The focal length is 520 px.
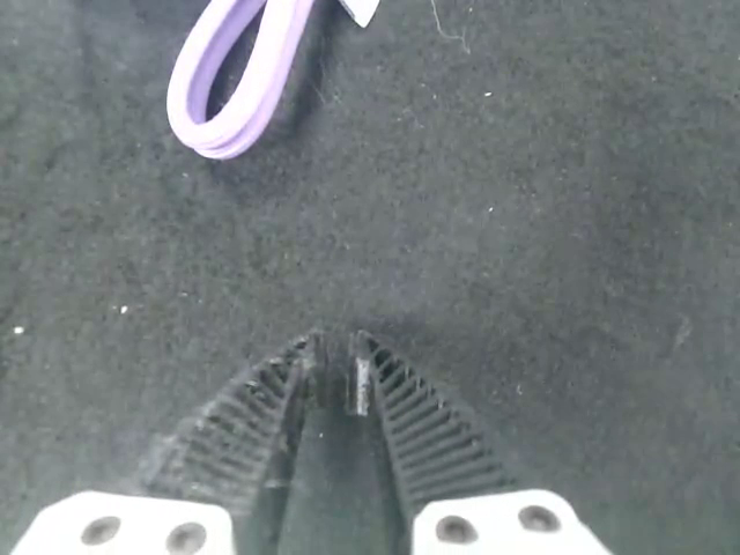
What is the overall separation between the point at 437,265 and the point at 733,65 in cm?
11.3

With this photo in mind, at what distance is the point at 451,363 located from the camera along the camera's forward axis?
0.15 metres

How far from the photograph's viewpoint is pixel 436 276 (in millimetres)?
156

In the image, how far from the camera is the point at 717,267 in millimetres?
158

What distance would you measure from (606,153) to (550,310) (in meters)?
0.05

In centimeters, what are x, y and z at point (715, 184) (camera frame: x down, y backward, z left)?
(-2.6, -16.0, -10.7)

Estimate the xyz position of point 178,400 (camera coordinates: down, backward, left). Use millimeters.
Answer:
(38, -152, 53)

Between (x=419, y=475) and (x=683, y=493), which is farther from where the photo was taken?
(x=683, y=493)

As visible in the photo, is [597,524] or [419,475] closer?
[419,475]

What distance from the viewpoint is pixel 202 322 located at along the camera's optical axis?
155 mm

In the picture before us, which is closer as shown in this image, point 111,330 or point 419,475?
point 419,475

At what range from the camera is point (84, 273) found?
154mm

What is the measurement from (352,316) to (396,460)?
0.221 ft

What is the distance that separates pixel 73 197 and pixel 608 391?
167mm

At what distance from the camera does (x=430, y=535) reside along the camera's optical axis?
0.245 ft

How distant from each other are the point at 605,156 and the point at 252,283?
113 millimetres

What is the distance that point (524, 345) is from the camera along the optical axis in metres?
0.15

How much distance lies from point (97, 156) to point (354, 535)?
0.430 feet

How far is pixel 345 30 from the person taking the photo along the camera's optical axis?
0.528 feet

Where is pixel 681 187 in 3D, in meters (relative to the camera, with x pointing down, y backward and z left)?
(-0.025, -0.160, -0.096)

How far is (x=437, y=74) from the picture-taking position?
160 millimetres
